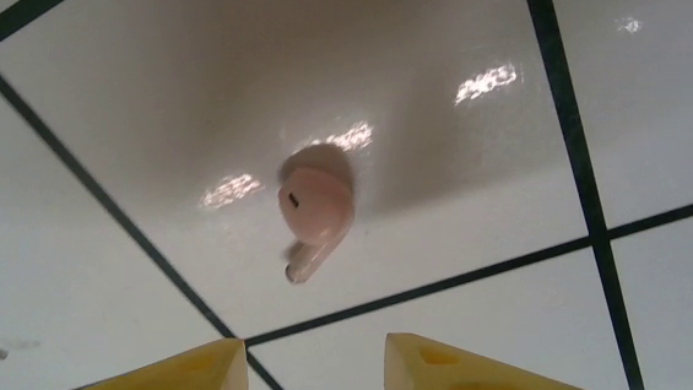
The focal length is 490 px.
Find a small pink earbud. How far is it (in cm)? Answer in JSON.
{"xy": [317, 202], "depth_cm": 10.3}
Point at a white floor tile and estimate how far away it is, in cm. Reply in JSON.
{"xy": [537, 319], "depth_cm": 12.8}
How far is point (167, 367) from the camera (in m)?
0.078
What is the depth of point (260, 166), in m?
0.106
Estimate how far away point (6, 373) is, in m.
0.159
